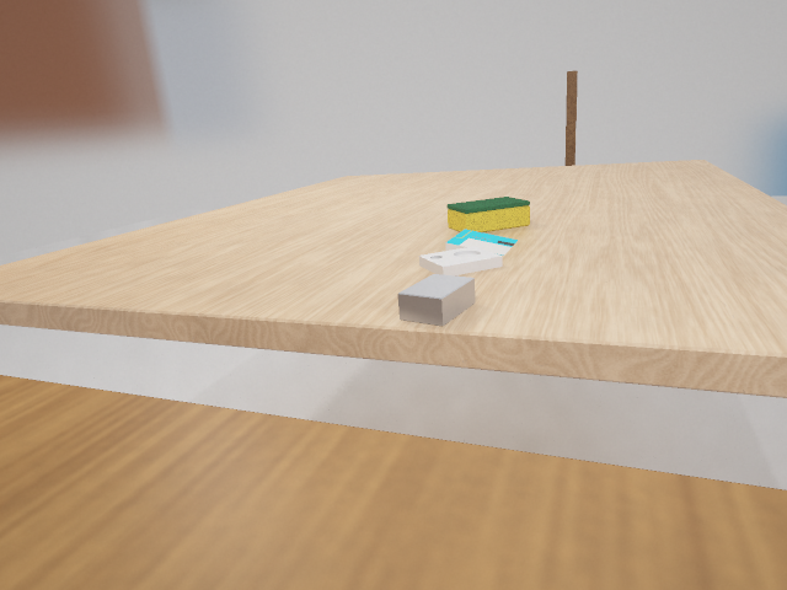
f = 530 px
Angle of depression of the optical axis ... 18 degrees
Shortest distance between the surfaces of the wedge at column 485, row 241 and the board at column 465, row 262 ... 6 mm
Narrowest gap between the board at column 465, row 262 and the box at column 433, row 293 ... 65 mm
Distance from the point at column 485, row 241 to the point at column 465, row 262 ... 117 mm
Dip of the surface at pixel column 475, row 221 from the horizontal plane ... 90 degrees
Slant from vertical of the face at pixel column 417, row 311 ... 0 degrees
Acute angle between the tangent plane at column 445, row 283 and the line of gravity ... 90 degrees
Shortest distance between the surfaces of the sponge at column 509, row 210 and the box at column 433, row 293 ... 267 mm
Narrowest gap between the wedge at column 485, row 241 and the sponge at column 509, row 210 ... 27 mm
